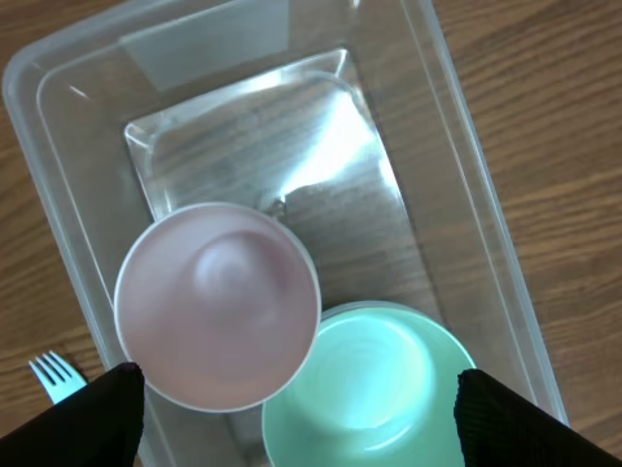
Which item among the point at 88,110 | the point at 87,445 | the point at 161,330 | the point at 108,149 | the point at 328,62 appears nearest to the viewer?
the point at 87,445

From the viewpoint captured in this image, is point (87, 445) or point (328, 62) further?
point (328, 62)

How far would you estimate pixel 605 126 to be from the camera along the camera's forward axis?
0.950 ft

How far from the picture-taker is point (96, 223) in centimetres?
19.7

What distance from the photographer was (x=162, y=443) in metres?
0.194

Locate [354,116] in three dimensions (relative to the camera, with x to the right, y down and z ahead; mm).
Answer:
(28, -77, 279)

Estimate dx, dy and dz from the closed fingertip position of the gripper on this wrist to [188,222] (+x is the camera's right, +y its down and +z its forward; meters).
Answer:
(-0.043, -0.038, 0.060)

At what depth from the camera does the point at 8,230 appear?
270 mm

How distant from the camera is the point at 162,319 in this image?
15.9cm

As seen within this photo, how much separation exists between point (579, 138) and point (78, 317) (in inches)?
14.16

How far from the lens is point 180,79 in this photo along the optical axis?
24.2cm

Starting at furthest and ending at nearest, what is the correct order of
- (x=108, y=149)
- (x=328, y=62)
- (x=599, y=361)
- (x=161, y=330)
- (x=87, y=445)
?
(x=599, y=361) > (x=328, y=62) > (x=108, y=149) > (x=161, y=330) > (x=87, y=445)

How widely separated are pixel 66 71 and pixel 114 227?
75mm

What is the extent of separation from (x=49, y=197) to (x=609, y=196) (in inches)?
13.29

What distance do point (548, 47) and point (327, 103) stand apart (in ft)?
0.510

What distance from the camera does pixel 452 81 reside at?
0.594 feet

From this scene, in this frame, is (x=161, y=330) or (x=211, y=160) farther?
(x=211, y=160)

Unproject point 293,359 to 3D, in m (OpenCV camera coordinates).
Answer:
(-0.007, 0.047, 0.156)

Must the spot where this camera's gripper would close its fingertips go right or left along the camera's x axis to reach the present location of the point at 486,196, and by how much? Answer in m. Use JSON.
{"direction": "right", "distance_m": 0.080}

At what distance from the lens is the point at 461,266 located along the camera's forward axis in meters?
0.286

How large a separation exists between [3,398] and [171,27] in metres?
0.263

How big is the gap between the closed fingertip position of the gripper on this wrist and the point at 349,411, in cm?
19.5

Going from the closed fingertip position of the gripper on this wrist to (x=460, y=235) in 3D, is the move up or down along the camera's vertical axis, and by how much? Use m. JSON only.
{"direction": "up", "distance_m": 0.033}

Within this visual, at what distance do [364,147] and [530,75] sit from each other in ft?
0.404

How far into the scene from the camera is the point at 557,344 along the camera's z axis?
0.966ft

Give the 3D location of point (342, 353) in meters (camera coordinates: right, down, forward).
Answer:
(0.020, 0.076, 0.266)

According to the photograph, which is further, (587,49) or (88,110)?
(587,49)
